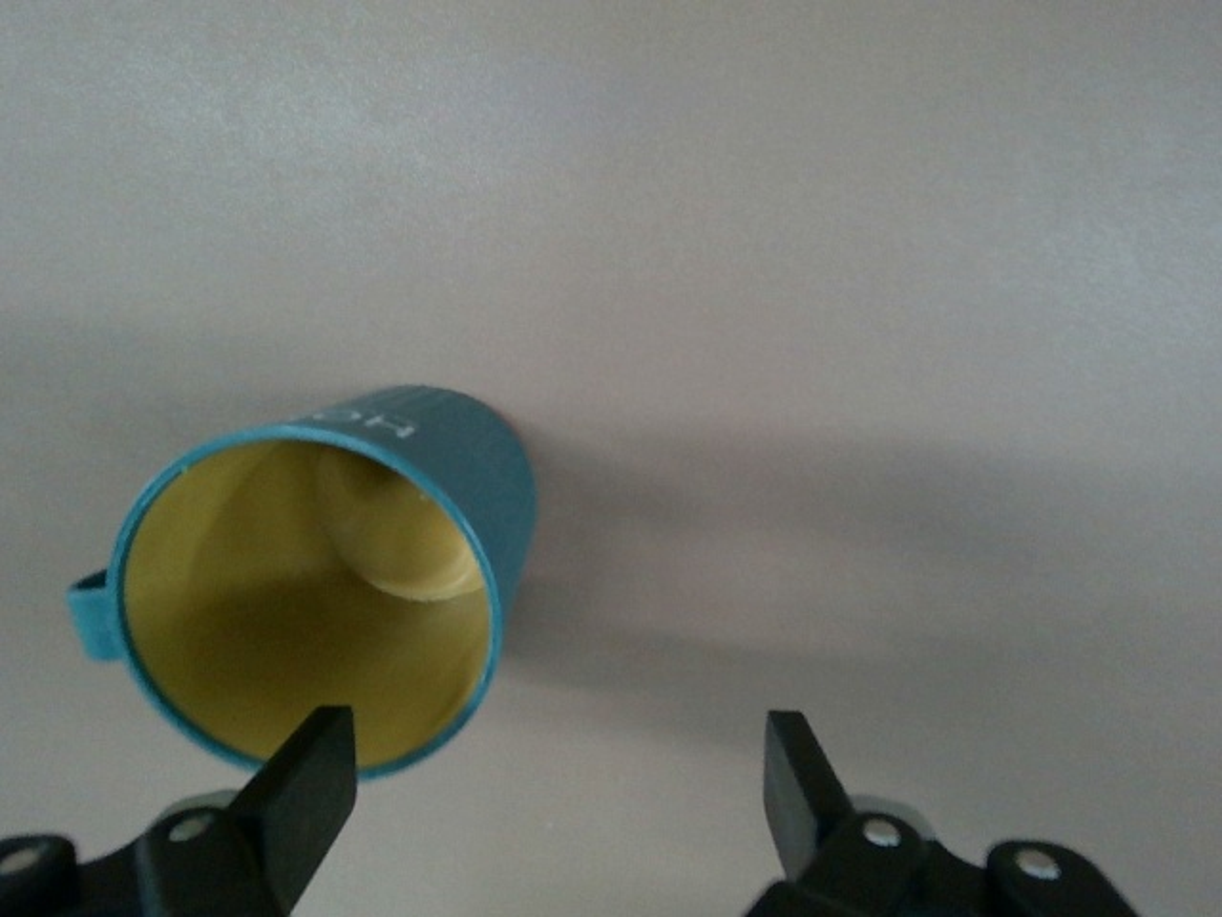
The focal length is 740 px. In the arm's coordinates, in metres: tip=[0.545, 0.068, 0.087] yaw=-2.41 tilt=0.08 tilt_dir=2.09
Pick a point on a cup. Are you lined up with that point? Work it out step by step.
Cup: at (319, 558)
Where the gripper would land: (586, 580)
Offset right in the image ≈ -0.088 m
Offset up in the image ≈ 0.012 m
Image right, in the arm's axes = (cos(yaw), sin(yaw)) = (cos(-2.41), sin(-2.41)) = (-0.744, -0.668)
Image up, in the arm's axes = (-sin(yaw), cos(yaw)) = (0.668, -0.744)
Move = offset right × image right + offset up × image up = -0.088 × (-0.744, -0.668) + 0.012 × (0.668, -0.744) = (0.073, 0.050) m
Target = tip + move = (0.545, 0.068) + (0.073, 0.050) = (0.618, 0.118) m
Length of the move = √(0.073² + 0.050²) = 0.088 m
Lined up (within 0.02 m)? 0.088 ≥ 0.02, so no
